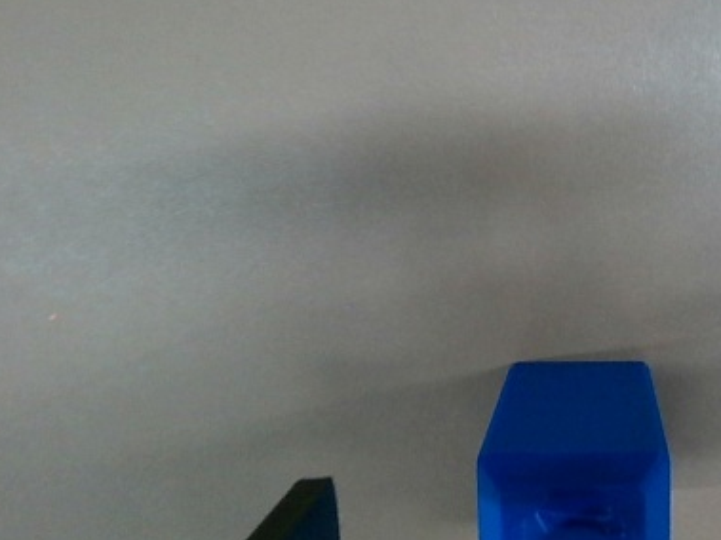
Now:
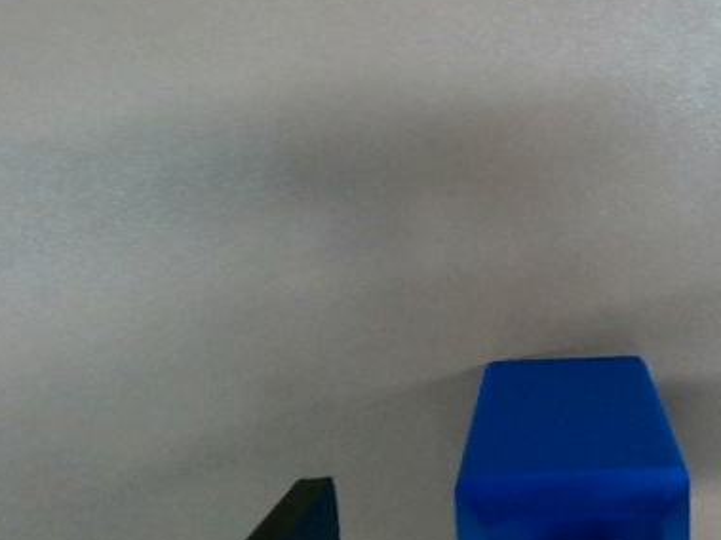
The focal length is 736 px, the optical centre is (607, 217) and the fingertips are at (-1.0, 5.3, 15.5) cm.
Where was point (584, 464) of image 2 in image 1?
[585, 444]
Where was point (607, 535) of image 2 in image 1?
[601, 502]
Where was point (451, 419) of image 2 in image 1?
[479, 410]
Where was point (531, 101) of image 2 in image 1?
[553, 135]
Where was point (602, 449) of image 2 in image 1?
[601, 434]
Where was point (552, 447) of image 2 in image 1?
[560, 431]
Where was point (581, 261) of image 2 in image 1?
[594, 277]
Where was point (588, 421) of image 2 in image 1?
[593, 412]
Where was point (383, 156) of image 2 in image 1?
[426, 181]
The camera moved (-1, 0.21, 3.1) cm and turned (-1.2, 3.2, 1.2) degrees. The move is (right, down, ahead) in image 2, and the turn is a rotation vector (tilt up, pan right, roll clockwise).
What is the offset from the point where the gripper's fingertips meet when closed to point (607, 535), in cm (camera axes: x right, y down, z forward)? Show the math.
In image 1: (601, 502)
Lens distortion: small
Corrected for the turn = (601, 502) rotated by (1.2, -3.2, -1.2) degrees = (566, 485)
Parallax in y = 485 − 535 = -50 px
Pixels from centre = 485 − 217 = 268 px
Depth = (focal length × move down − pixels from centre × move ahead) ÷ parallax = (736 × 0.21 − 268 × 3.1) ÷ (-50) = (154.56 − 830.8) ÷ (-50) = -676.24 ÷ (-50) = 13.5 cm
Right of the camera = (x − centre x) × depth ÷ focal length = (607 − 607) × 13.5 ÷ 736 = 0.0 cm
Down from the camera = (y − centre y) × depth ÷ focal length = (535 − 217) × 13.5 ÷ 736 = 5.8 cm
From the fingertips = (right, down, depth) − fingertips = (0.0, 5.8, 13.5) − (-1.0, 5.3, 15.5) = (1.0, 0.5, -2.0) cm
Between the fingers? yes
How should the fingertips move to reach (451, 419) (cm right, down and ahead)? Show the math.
In image 1: (479, 410)
Lens distortion: small
Corrected for the turn = (479, 410) rotated by (1.2, -3.2, -1.2) degrees = (441, 399)
Parallax in y = 399 − 419 = -20 px
Pixels from centre = 399 − 217 = 182 px
Depth = (focal length × move down − pixels from centre × move ahead) ÷ parallax = (736 × 0.21 − 182 × 3.1) ÷ (-20) = (154.56 − 564.2) ÷ (-20) = -409.64 ÷ (-20) = 20.5 cm
Right of the camera = (x − centre x) × depth ÷ focal length = (451 − 607) × 20.5 ÷ 736 = -4.3 cm
Down from the camera = (y − centre y) × depth ÷ focal length = (419 − 217) × 20.5 ÷ 736 = 5.6 cm
From the fingertips = (right, down, depth) − fingertips = (-4.3, 5.6, 20.5) − (-1.0, 5.3, 15.5) = (-3.3, 0.3, 5.0) cm
Between the fingers? no
